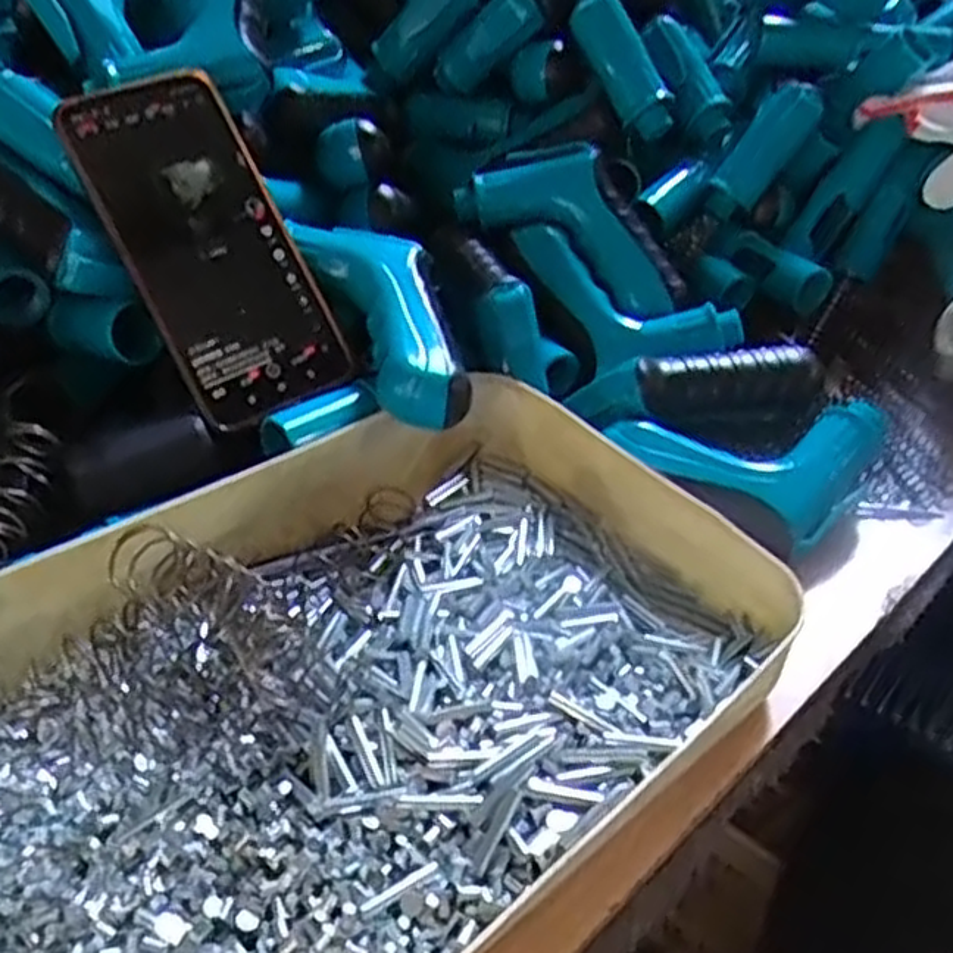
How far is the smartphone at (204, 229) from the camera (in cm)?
43.8
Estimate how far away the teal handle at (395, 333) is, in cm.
44.9
